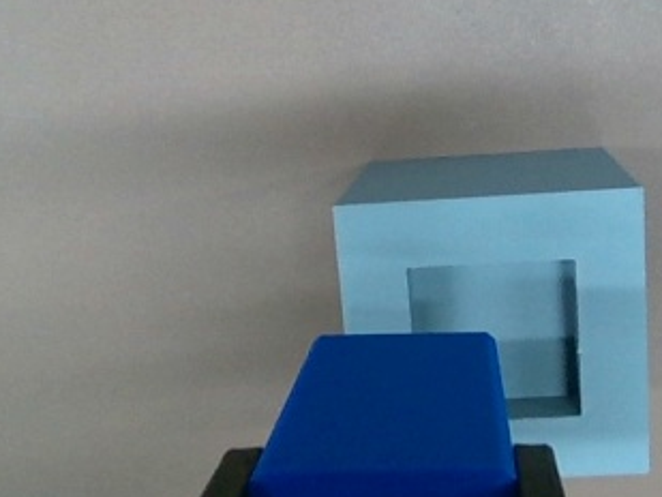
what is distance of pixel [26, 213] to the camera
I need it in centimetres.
34.7
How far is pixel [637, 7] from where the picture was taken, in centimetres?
28.5
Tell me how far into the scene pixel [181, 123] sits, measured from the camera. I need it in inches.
12.8
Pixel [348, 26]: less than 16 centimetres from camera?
No
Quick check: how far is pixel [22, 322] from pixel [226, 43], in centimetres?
14.4
